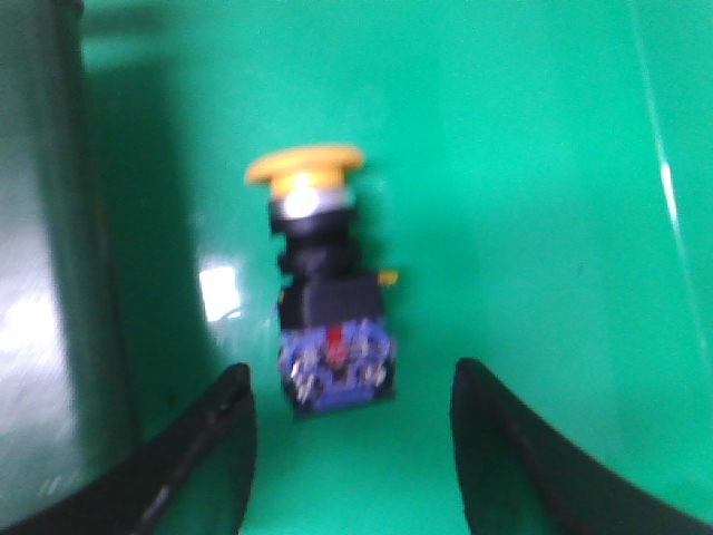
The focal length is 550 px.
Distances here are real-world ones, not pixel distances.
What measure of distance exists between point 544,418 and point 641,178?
10.2 centimetres

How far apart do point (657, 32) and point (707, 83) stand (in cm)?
3.0

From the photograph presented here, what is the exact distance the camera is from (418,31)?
0.22m

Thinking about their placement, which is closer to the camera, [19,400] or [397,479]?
[19,400]

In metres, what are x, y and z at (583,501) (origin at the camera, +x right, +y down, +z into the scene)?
(0.028, 0.030, 0.067)

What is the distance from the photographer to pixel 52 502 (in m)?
0.12

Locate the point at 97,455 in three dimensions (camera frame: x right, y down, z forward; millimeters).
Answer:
(-59, 46, 128)

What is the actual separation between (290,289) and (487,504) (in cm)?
9.7

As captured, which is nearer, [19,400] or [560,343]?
[19,400]

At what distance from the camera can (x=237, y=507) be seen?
0.10 meters

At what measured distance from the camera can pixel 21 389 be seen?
0.13 meters

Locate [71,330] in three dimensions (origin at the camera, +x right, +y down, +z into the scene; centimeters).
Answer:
(-6.5, 1.8, 12.8)

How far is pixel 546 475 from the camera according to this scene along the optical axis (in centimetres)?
7.3

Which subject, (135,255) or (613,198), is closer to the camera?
(135,255)

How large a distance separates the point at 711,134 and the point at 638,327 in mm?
76

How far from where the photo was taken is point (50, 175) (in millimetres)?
130

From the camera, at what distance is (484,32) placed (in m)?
0.22

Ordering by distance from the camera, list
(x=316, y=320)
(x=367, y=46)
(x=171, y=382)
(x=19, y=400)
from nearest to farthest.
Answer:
(x=19, y=400) → (x=316, y=320) → (x=171, y=382) → (x=367, y=46)

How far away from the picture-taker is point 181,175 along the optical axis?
196 millimetres

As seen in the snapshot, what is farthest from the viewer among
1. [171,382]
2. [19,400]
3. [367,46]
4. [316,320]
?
[367,46]

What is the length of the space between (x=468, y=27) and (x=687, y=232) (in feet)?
0.39

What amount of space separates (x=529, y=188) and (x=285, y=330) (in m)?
0.11

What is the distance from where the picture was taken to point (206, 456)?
80 millimetres
